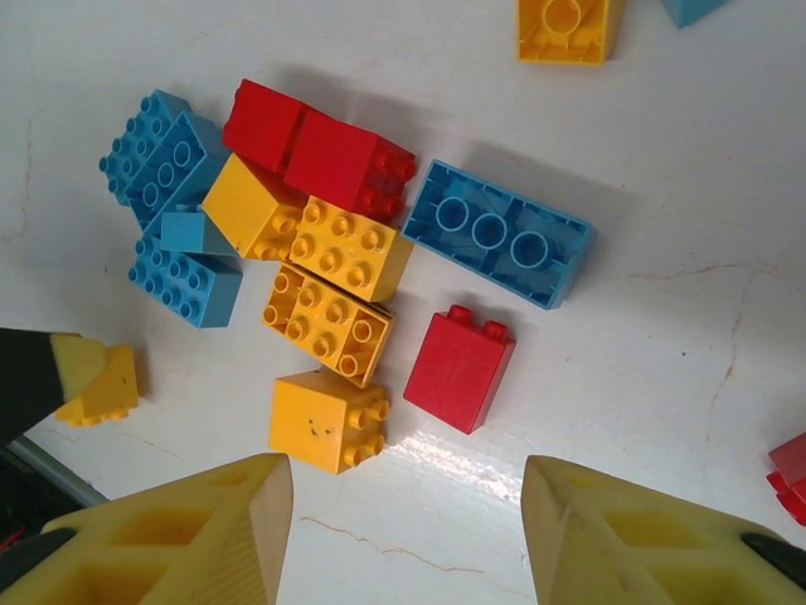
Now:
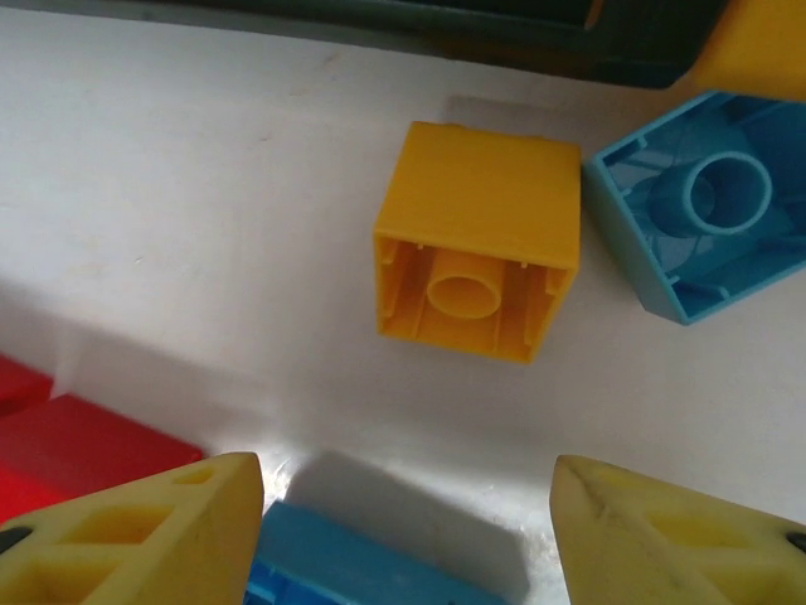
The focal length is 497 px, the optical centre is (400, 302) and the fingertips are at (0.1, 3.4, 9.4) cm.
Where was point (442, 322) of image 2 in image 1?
[554, 45]
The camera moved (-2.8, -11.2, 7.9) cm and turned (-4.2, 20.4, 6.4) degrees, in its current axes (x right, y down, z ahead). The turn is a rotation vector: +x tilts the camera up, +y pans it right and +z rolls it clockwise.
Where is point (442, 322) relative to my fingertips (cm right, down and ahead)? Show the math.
Match in image 1: (554, 45)
Lens distortion: small
Without the rotation = (554, 45) rotated by (4.2, -20.4, -6.4) degrees = (344, 1)
Shift in y = 1 - 322 = -321 px
Pixels from centre = 1 - 302 = -301 px
Depth = (focal length * move down - pixels from centre * move ahead) / shift = (497 * (-11.2) - (-301) * 7.9) / (-321) = (-5566.4 - (-2377.9)) / (-321) = -3188.5 / (-321) = 9.9 cm
Right of the camera = (x - centre x) * depth / focal length = (442 - 400) * 9.9 / 497 = 0.8 cm
Down from the camera = (y - centre y) * depth / focal length = (322 - 302) * 9.9 / 497 = 0.4 cm
Offset = (right, down, depth) - fingertips = (0.8, 0.4, 9.9) - (0.1, 3.4, 9.4) = (0.7, -3.0, 0.5) cm
Is that point where the fingertips would close? no
